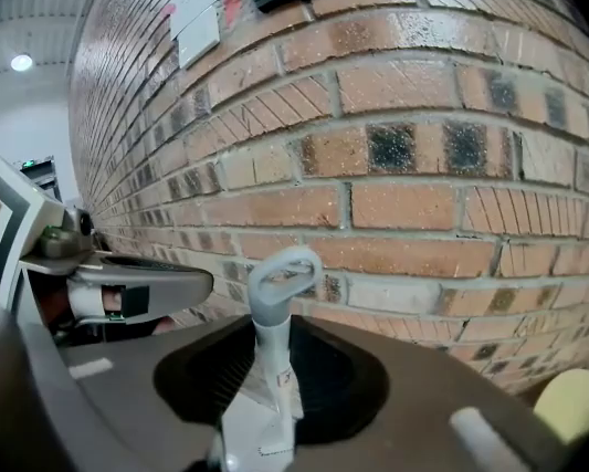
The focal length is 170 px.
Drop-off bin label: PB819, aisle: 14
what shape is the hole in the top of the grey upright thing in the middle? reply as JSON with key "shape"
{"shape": "oval"}

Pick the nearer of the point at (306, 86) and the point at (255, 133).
the point at (306, 86)

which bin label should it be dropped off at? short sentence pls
It should go to the bin labelled PB819.

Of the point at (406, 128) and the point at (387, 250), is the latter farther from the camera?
yes

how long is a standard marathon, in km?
About 42.2 km

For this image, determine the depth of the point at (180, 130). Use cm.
22.5 centimeters

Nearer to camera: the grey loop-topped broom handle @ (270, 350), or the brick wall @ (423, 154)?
the grey loop-topped broom handle

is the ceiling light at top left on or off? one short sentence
The ceiling light is on.

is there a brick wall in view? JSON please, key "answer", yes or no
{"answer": "yes"}

